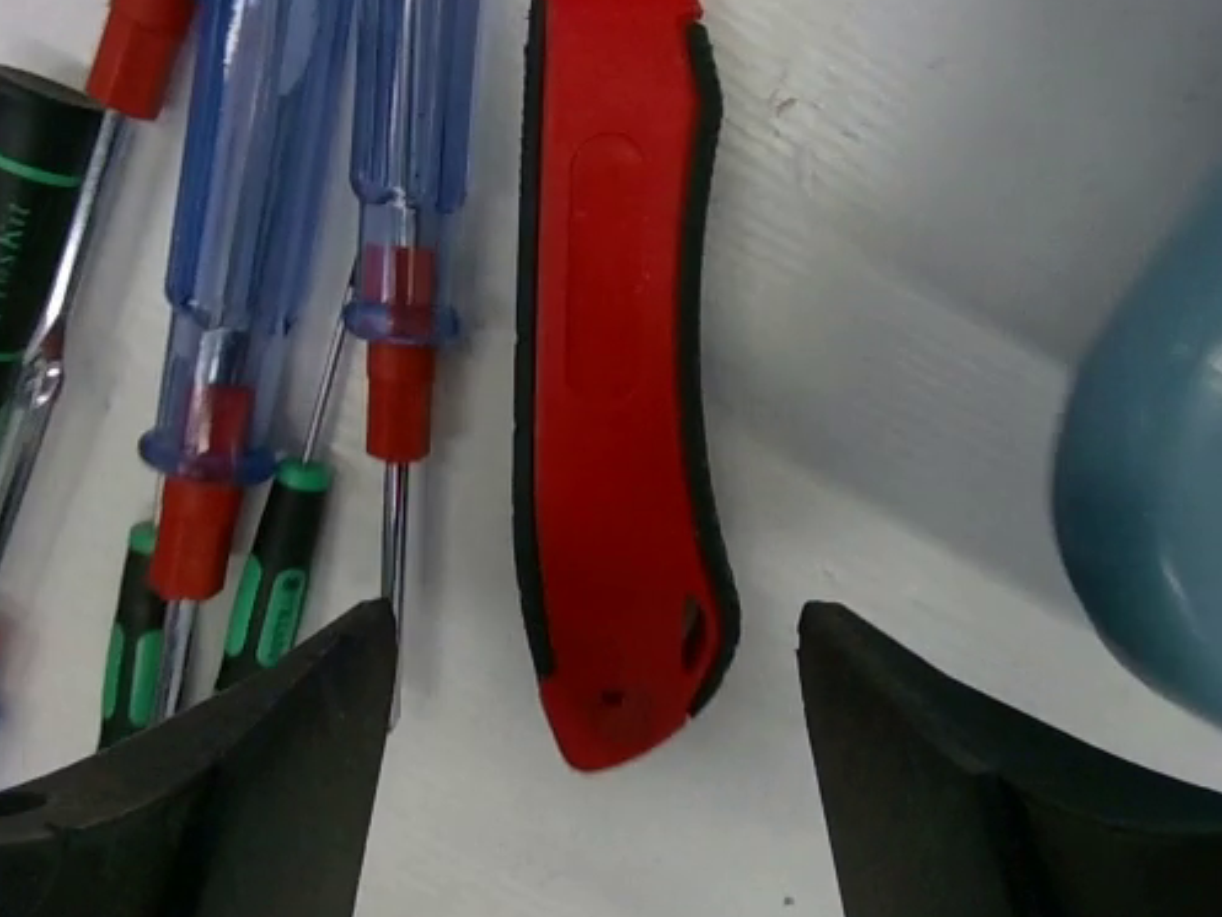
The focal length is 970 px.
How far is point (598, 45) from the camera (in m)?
0.15
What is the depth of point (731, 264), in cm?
17.3
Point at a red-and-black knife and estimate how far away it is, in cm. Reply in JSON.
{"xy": [618, 325], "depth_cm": 15.9}
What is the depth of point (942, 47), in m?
0.16
